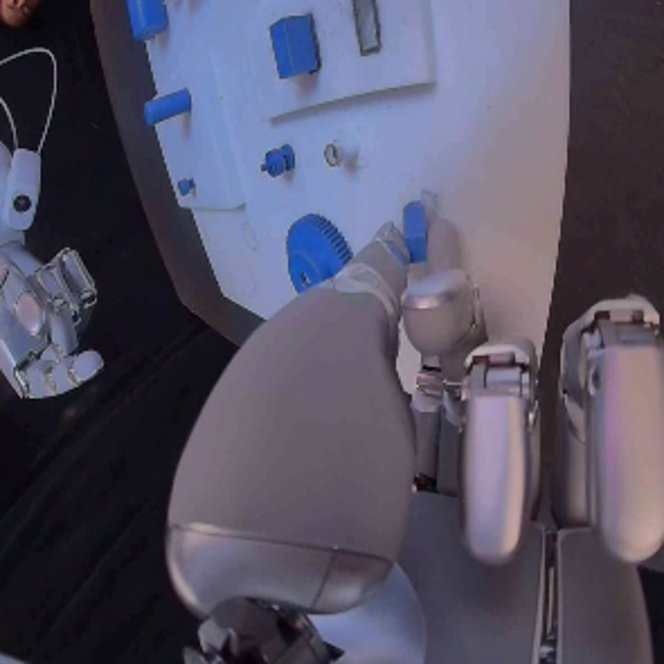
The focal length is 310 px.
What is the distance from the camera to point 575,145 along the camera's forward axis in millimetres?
87

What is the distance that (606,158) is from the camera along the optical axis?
0.080 metres

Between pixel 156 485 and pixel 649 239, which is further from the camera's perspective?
pixel 156 485

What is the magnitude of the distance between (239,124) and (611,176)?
23.6 cm

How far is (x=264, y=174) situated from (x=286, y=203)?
2.7cm

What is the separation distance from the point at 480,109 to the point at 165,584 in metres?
0.742

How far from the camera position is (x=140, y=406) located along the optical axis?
33.39 inches

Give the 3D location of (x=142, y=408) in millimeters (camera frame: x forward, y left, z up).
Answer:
(839, 576, -186)

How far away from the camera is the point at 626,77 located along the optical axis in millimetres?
60

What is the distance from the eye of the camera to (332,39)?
0.411 feet

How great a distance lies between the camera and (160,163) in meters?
0.371

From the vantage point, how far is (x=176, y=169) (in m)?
0.304

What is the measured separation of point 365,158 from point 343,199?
31 mm

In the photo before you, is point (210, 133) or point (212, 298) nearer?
point (210, 133)

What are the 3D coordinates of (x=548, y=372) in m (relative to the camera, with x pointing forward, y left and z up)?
(0.144, -0.120, -0.020)

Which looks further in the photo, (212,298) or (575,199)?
(212,298)

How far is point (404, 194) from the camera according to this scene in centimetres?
15.5
